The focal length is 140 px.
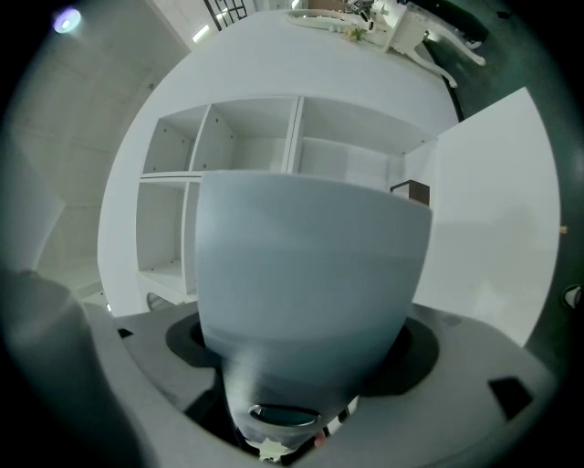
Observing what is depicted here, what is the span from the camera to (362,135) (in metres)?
0.465

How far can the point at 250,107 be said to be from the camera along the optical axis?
1.223 ft

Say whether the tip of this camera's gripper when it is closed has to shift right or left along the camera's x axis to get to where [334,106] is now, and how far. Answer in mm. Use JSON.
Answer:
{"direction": "right", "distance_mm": 135}

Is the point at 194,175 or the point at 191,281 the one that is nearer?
the point at 194,175

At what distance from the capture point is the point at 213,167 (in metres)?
0.461

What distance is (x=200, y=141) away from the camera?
0.357 metres

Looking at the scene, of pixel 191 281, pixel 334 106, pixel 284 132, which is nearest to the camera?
pixel 334 106

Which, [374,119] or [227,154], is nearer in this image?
[374,119]

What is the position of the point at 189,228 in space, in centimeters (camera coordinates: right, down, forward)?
(-35.2, -0.7, 39.7)

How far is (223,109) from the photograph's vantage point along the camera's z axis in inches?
14.56

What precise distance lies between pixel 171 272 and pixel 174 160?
55.4 cm

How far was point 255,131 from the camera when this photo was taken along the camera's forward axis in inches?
20.55

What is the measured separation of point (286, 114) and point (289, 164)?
24.5 centimetres

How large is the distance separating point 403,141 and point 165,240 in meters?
1.200

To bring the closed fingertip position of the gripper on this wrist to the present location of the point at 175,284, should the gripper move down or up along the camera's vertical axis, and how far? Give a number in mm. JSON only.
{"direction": "down", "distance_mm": 165}

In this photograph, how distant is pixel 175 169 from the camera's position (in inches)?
21.61

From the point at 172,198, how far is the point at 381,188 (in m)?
1.048

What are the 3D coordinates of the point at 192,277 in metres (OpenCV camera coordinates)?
(-0.376, 0.174, 0.424)

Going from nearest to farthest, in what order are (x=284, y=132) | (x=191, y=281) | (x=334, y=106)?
(x=334, y=106) → (x=191, y=281) → (x=284, y=132)

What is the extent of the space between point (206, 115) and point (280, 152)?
33.4 cm

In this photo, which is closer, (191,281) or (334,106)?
(334,106)

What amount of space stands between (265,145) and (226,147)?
177 millimetres

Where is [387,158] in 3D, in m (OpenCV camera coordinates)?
(0.448, -0.345, 0.548)

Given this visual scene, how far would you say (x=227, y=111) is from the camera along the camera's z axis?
1.271 ft

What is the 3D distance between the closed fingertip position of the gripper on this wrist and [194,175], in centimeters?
45.4

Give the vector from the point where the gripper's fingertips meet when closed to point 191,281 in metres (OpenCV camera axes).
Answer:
(-0.372, 0.138, 0.313)

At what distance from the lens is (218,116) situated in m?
0.394
